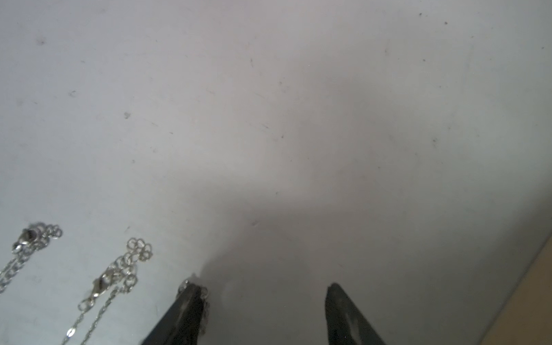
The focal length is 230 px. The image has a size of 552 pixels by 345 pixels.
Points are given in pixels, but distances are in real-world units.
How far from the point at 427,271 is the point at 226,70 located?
0.141m

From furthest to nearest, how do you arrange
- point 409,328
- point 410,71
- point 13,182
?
1. point 410,71
2. point 409,328
3. point 13,182

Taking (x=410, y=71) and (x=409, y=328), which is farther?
(x=410, y=71)

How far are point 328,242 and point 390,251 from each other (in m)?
0.033

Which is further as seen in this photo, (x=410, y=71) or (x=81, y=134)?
(x=410, y=71)

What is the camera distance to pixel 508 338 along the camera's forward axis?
0.113 meters

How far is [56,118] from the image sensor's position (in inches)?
3.81

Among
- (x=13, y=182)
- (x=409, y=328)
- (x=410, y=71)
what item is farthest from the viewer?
(x=410, y=71)

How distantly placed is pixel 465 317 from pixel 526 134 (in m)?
0.113

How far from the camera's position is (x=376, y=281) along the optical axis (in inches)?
4.60

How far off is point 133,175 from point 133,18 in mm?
75

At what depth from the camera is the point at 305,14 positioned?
13.2 cm

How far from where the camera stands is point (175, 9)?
0.116 metres

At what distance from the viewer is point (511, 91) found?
155 mm

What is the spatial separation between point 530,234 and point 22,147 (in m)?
0.261

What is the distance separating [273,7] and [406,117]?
9.6 centimetres

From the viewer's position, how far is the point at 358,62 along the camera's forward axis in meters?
0.135

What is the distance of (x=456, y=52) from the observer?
151mm

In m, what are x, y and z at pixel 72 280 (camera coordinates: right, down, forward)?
(-0.083, 0.041, 0.090)

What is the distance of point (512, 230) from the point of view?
0.452 ft

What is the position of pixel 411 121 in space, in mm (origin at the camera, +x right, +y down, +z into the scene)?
(77, -28, 136)

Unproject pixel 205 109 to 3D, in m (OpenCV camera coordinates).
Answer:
(-0.035, -0.029, 0.112)

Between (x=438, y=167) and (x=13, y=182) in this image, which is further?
(x=438, y=167)
